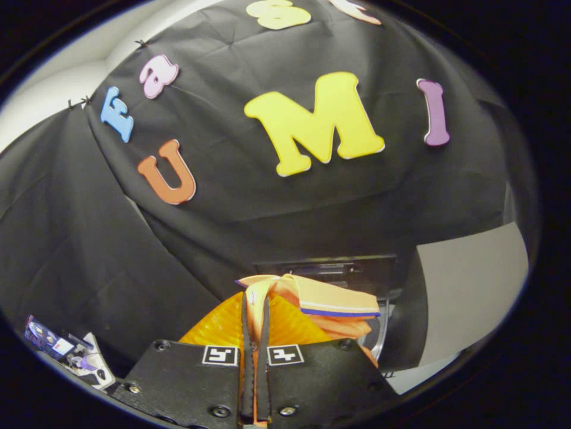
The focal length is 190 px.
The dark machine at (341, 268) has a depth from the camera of 41.7 cm.
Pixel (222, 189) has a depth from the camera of 71.8 cm.
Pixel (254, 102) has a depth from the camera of 49.2 cm.
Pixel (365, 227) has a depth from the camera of 74.1 cm.
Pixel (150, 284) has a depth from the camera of 78.8 cm.
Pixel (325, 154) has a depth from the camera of 57.6 cm.
